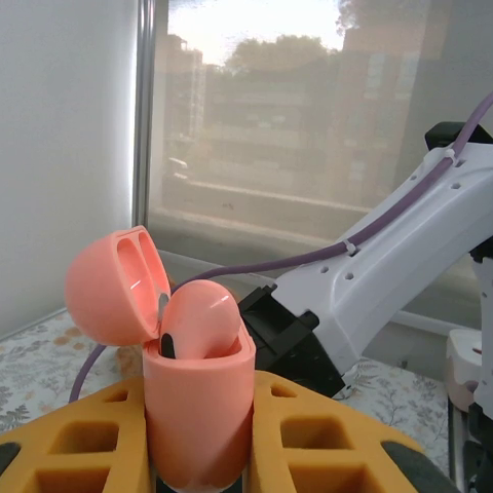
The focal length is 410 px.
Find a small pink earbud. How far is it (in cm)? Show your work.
Position in the image: (200, 320)
Opposite edges: (162, 319), (240, 319)
Size in pixels = 240 - 162 = 78 px
Real size: about 1.5 cm
Distance from the camera = focal length * real size / size in pixels = 410 * 1.5 / 78 = 7.9 cm
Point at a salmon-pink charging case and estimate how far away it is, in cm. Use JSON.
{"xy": [198, 400], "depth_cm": 6.9}
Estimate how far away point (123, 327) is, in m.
0.07
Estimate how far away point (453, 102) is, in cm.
70.5
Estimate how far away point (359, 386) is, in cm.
67.2
